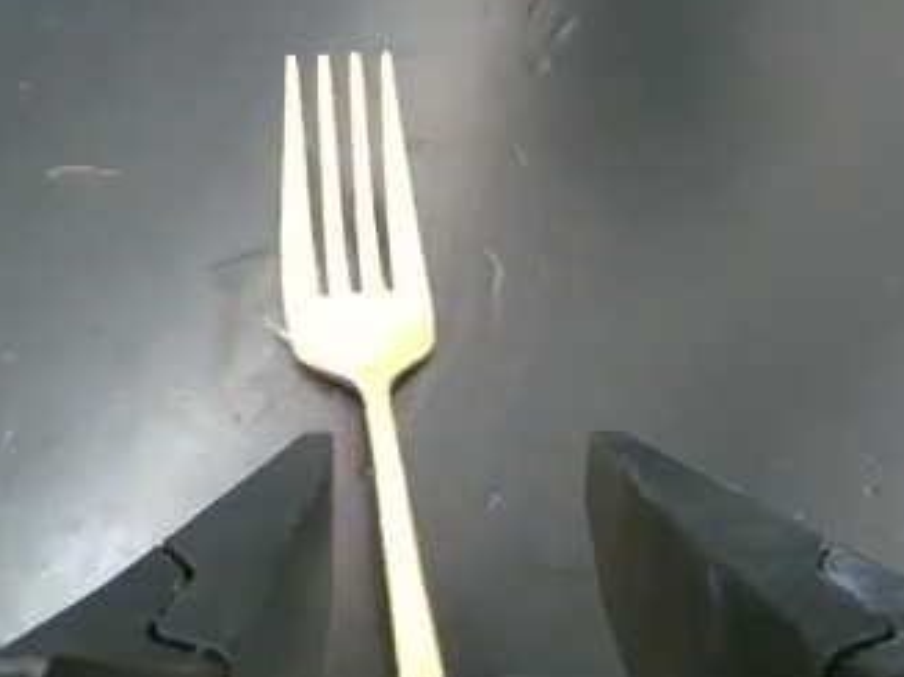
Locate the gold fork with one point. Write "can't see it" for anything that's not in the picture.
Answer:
(369, 291)
